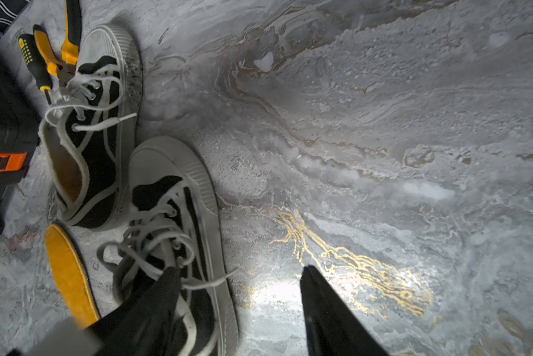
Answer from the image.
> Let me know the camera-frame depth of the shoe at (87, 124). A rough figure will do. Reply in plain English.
From the viewpoint of this photo, the shoe at (87, 124) is 28 centimeters away.
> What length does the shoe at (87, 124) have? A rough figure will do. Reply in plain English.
A ruler laid along the shoe at (87, 124) would read about 25 centimeters.
